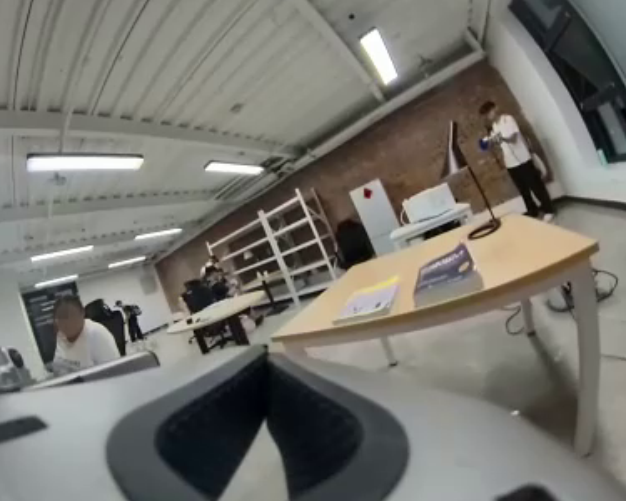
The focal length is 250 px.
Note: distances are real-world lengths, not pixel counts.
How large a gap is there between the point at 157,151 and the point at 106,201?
147.5cm

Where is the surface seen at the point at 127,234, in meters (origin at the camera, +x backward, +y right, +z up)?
(-4.284, -3.775, 0.257)

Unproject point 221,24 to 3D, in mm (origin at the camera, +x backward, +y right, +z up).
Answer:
(-1440, -659, 1798)

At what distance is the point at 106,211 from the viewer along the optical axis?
315.6cm

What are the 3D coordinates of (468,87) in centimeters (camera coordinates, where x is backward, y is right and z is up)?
(-335.8, 261.3, 249.9)

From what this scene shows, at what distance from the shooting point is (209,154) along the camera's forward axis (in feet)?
11.50

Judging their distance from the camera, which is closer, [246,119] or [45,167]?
[45,167]

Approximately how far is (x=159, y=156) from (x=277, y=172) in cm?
231.8

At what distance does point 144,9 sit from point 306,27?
1.48 m

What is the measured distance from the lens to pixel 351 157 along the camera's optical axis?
4534 millimetres

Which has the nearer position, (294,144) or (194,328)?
(194,328)

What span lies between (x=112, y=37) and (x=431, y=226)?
3.09 m

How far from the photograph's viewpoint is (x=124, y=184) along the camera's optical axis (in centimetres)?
307.1

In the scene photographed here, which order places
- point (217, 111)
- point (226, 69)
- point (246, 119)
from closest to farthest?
point (226, 69) < point (217, 111) < point (246, 119)

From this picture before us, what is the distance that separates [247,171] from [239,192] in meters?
1.12

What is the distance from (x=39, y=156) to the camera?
4.039ft

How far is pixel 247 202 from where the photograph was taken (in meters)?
5.04

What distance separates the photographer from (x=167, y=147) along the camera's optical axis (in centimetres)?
278.4

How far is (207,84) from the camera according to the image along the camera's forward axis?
206.2 centimetres

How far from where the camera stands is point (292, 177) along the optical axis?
5169 mm

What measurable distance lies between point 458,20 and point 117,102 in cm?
434.6

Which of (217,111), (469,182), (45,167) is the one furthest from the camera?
(469,182)

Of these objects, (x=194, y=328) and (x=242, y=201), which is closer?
(x=194, y=328)
